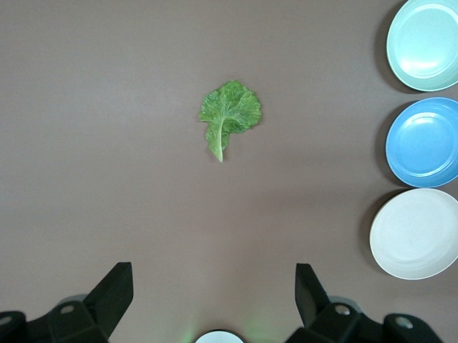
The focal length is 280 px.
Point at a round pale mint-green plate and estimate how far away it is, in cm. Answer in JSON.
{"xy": [424, 43], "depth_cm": 57.3}
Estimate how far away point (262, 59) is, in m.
0.589
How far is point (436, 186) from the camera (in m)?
0.620
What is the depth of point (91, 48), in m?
0.582
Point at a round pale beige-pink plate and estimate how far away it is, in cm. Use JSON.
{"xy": [413, 233], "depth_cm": 65.4}
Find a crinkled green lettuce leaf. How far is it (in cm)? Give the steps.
Pixel: (229, 114)
Edge pixels: (205, 137), (250, 89)
Apparent size = sqrt((250 - 205)**2 + (137 - 89)**2) = 66 px
Physical size ~ 14.2 cm
Depth = focal length * physical size / apparent size = 280 * 14.2 / 66 = 60.2 cm
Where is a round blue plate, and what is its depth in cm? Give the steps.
Pixel: (424, 143)
Edge pixels: (421, 100), (421, 187)
Apparent size = 187 - 100 = 87 px
Physical size ~ 19.4 cm
Depth = focal length * physical size / apparent size = 280 * 19.4 / 87 = 62.4 cm
